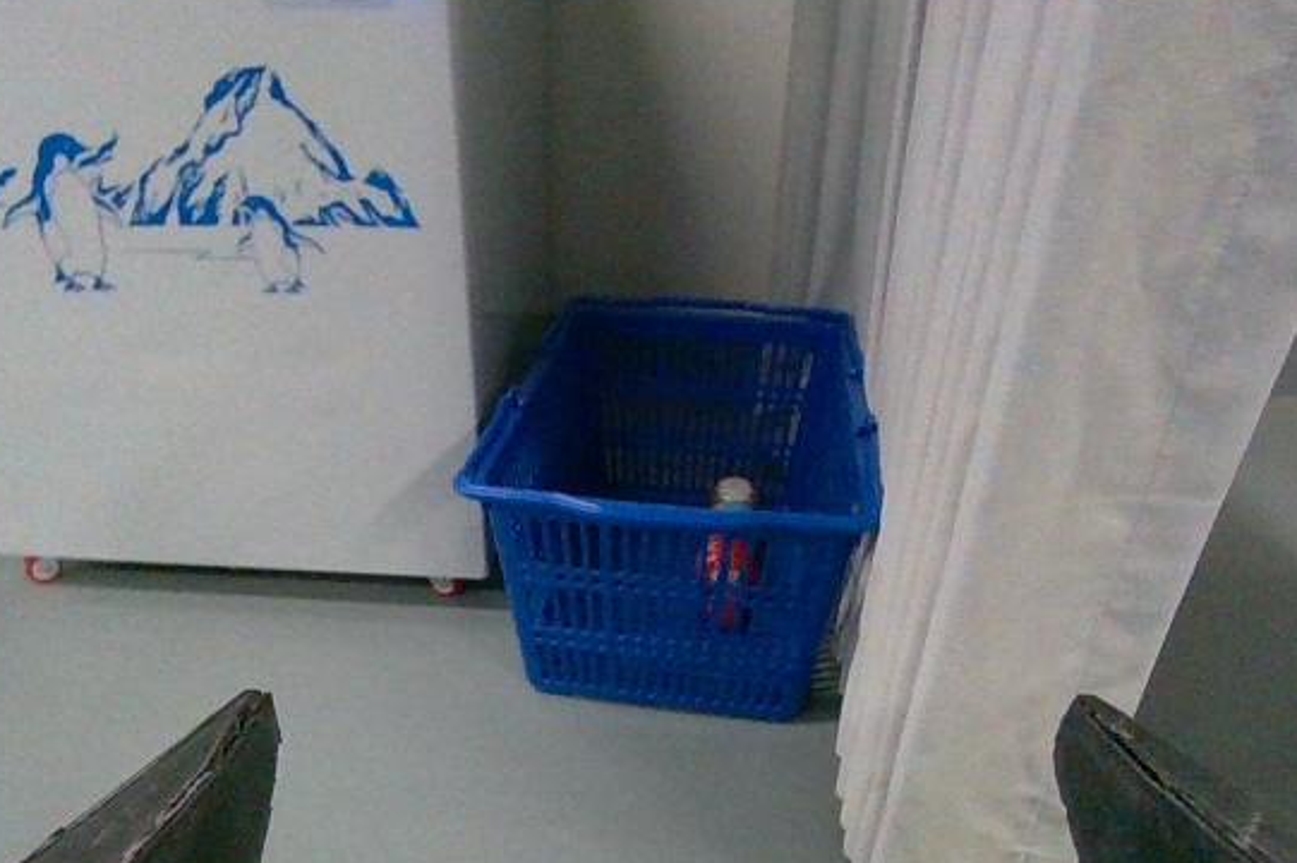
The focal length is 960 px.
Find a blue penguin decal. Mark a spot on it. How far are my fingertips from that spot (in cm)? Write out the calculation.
Where the fingertips would meet: at (655, 729), depth ≈ 10.0 cm
Blue penguin decal: at (65, 202), depth ≈ 78.1 cm
Forward = object depth - fingertip depth = 78.1 - 10.0 = 68.1 cm
Right of the fingertips ≈ -43.3 cm
Down from the fingertips ≈ -28.0 cm
Straight-line distance = √(forward² + right² + down²) = √(68.1² + (-43.3)² + (-28.0)²) = 85.4 cm
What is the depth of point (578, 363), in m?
0.980
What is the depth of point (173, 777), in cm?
8.3
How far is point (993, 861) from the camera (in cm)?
58.3
